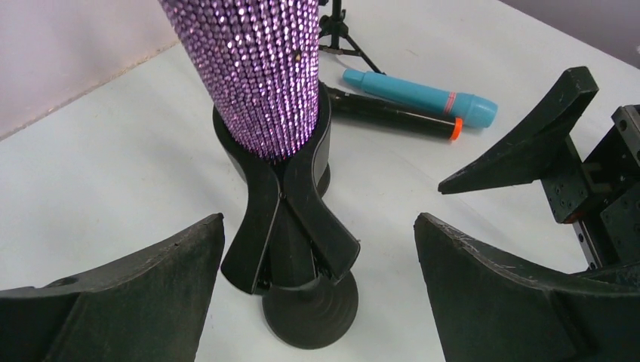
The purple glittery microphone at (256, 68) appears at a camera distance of 8.8 cm.
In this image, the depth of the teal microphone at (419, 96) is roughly 48.5 cm.
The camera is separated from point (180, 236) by 11.4 cm.
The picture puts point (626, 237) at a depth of 17.0 cm.
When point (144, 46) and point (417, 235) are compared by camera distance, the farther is point (144, 46).
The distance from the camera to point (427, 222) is 13.2 cm.
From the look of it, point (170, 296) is 9.6 cm from the camera.
